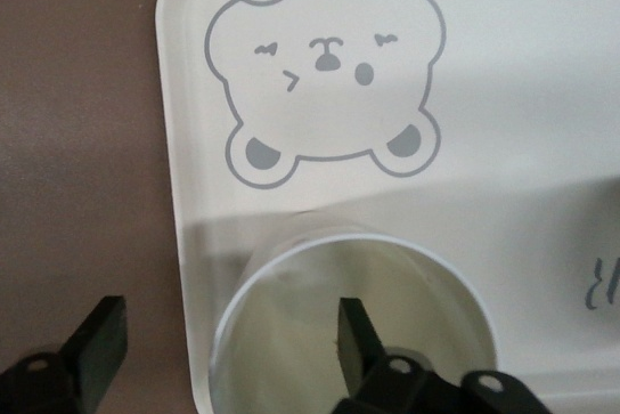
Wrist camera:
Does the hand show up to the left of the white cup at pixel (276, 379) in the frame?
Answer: yes
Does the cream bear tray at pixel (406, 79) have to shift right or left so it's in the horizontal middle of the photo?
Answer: left
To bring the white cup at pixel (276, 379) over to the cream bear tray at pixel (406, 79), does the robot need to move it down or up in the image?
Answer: up
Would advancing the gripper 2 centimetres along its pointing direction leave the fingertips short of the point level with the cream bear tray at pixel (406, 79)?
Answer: yes
